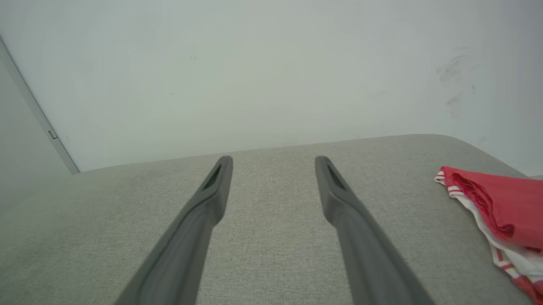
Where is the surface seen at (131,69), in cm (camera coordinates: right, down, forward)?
(-44.5, -26.2, 65.9)

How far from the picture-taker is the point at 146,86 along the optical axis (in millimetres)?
677

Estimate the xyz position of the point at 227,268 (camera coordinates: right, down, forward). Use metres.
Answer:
(-0.049, 0.135, 0.236)

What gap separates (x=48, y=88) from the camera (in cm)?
72.3

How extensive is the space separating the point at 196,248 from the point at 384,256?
59mm

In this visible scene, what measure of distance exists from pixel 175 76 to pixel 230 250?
0.588m

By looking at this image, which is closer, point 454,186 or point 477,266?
point 477,266

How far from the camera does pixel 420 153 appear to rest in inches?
15.48

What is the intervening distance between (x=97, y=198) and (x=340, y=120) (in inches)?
25.56

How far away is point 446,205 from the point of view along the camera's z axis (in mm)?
267

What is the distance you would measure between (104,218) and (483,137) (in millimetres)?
1004

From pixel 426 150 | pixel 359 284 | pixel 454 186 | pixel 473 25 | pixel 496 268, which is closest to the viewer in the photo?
pixel 359 284

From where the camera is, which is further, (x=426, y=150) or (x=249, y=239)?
(x=426, y=150)

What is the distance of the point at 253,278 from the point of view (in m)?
0.222

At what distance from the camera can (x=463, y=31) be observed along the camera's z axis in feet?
1.678

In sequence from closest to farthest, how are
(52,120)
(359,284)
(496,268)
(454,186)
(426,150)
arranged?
1. (359,284)
2. (496,268)
3. (454,186)
4. (426,150)
5. (52,120)

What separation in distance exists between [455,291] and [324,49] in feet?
1.853

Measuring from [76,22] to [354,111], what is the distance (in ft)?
2.973

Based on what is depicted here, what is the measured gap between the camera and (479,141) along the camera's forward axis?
0.627 m

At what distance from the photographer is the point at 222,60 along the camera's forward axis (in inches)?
24.21

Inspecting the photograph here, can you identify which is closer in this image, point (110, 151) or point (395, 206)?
point (395, 206)

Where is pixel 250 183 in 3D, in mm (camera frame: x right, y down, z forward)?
(-36, 60, 382)

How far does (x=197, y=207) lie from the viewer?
0.078 m
